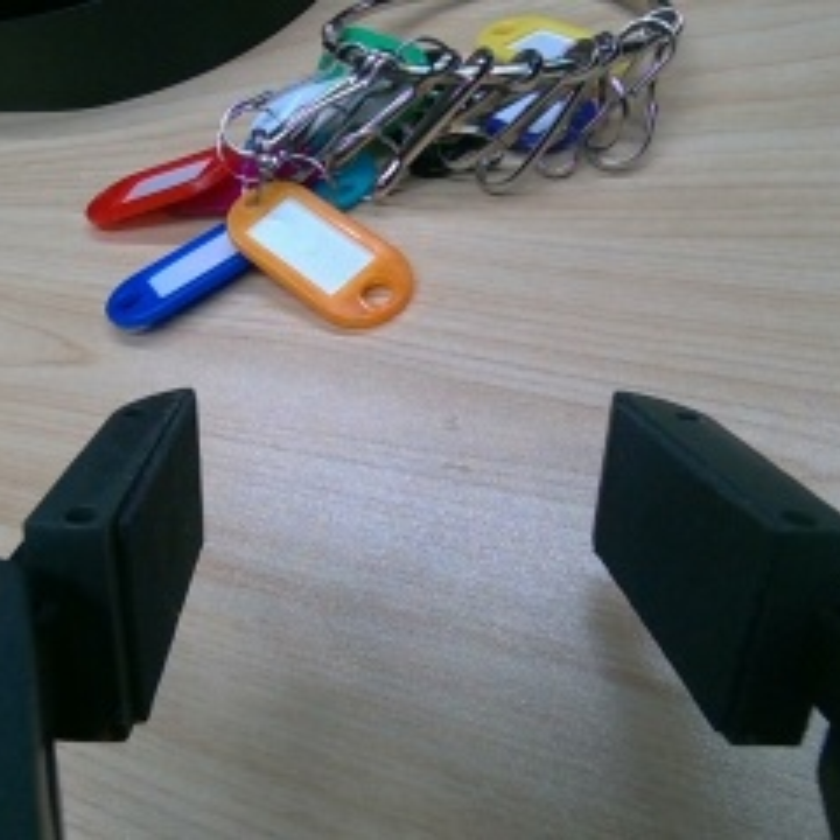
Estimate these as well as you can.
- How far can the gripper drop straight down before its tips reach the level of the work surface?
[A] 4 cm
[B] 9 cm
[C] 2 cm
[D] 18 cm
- C
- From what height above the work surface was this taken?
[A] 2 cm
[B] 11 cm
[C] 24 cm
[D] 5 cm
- B
